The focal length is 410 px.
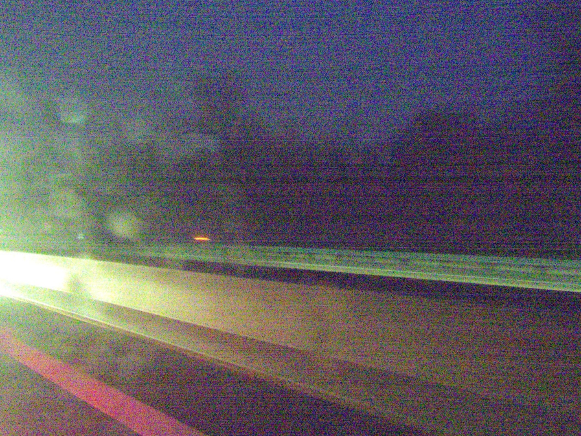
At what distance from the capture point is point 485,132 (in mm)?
27546

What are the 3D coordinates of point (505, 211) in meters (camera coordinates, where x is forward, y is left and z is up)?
(26.58, -13.37, 0.40)

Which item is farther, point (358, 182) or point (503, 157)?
point (358, 182)

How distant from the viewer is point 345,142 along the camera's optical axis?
39.5 metres

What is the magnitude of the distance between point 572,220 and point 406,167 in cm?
5742

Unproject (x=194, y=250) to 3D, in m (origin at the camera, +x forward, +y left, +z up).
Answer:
(38.37, 9.26, -3.01)

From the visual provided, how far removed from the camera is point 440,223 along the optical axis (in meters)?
36.2

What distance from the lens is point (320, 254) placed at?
98.6 ft

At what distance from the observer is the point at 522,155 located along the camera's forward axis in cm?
2597

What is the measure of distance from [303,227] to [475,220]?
14959 mm

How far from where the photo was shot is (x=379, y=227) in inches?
1518

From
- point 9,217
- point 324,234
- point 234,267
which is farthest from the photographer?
point 324,234

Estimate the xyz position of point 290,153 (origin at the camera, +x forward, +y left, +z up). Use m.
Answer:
(37.14, 0.03, 5.70)

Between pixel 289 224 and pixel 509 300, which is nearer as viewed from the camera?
pixel 509 300

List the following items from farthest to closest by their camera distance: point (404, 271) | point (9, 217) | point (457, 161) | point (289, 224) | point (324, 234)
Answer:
1. point (289, 224)
2. point (324, 234)
3. point (457, 161)
4. point (404, 271)
5. point (9, 217)

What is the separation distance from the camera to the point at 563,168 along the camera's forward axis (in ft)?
80.8

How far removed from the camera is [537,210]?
79.2 ft

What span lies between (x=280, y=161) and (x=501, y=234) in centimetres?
1828

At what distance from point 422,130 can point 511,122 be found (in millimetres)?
6051

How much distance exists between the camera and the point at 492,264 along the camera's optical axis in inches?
777

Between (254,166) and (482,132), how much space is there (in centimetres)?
1816

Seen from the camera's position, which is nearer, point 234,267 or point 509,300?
point 509,300

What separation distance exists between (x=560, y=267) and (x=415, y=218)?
20.4m
